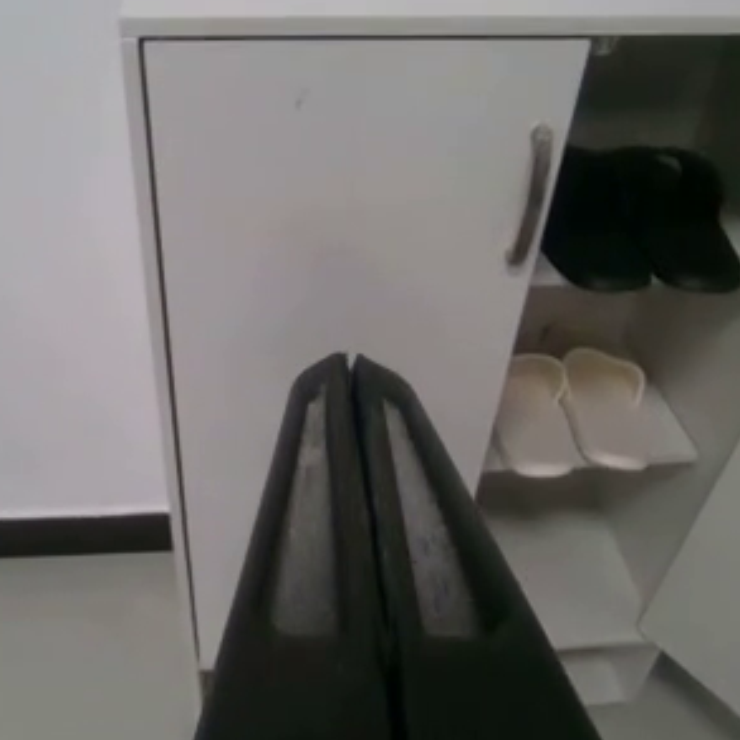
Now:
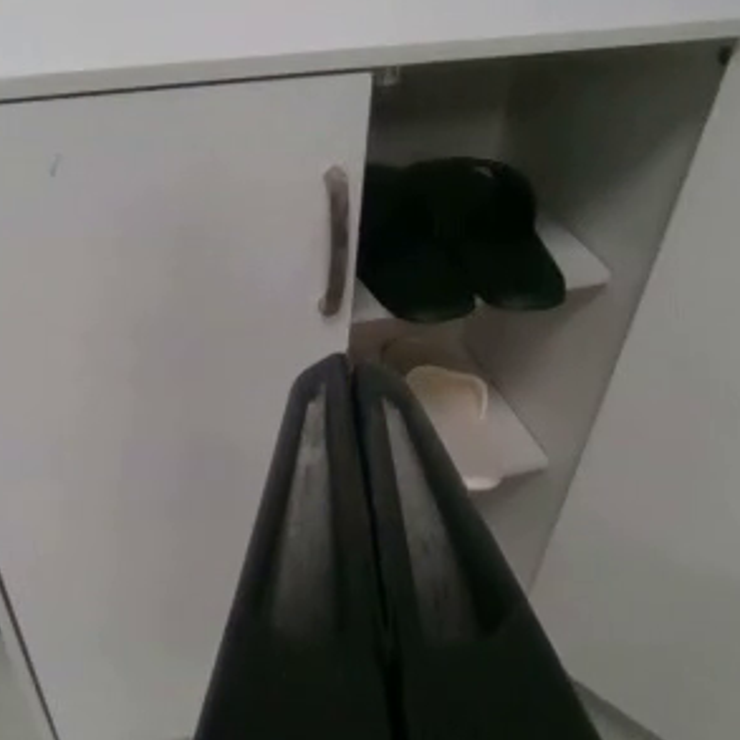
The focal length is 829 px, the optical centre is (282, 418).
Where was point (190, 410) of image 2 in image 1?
[374, 340]
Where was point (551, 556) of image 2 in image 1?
[687, 550]
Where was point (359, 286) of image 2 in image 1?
[542, 253]
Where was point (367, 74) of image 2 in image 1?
[586, 41]
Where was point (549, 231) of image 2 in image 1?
[732, 222]
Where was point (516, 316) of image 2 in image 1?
[690, 301]
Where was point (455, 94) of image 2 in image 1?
[653, 86]
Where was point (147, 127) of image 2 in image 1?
[386, 73]
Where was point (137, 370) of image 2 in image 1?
[336, 295]
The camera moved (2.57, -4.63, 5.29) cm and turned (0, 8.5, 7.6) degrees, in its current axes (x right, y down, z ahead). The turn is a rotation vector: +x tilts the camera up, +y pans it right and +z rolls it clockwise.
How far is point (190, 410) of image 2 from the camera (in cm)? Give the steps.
Match in image 1: (374, 340)
Lens distortion: small
Corrected for the turn = (374, 340) rotated by (0, -8.5, -7.6) degrees = (240, 337)
Disparity in y = 337 − 410 = -73 px
Pixels from centre = 337 − 418 = -81 px
Depth = (focal length × move down − pixels from centre × move ahead) / disparity = (829 × (-4.63) − (-81) × 5.29) / (-73) = (-3838.27 − (-428.49)) / (-73) = -3409.78 / (-73) = 46.7 cm
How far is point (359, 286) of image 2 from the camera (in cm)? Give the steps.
Match in image 1: (542, 253)
Lens distortion: small
Corrected for the turn = (542, 253) rotated by (0, -8.5, -7.6) degrees = (389, 234)
Disparity in y = 234 − 286 = -52 px
Pixels from centre = 234 − 418 = -184 px
Depth = (focal length × move down − pixels from centre × move ahead) / disparity = (829 × (-4.63) − (-184) × 5.29) / (-52) = (-3838.27 − (-973.36)) / (-52) = -2864.91 / (-52) = 55.1 cm
